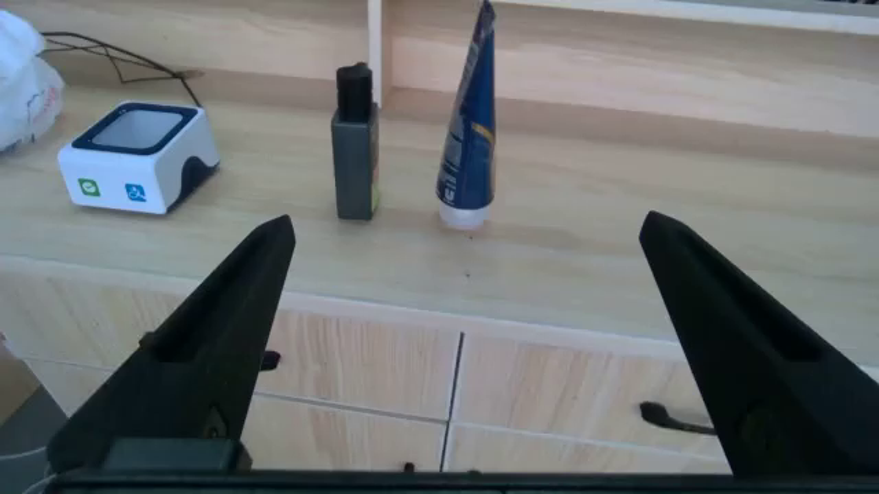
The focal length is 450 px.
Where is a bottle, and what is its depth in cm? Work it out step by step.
Position in the image: (355, 118)
Edge pixels: (355, 65), (355, 218)
Size in pixels = 218 − 65 = 153 px
True size ≈ 14.0 cm
Depth = focal length × true size ÷ size in pixels = 450 × 14.0 ÷ 153 = 41.2 cm
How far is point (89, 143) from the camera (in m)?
0.415
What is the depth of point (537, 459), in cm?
47.9
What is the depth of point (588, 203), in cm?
49.8
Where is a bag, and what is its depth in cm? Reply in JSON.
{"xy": [32, 84], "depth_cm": 50.1}
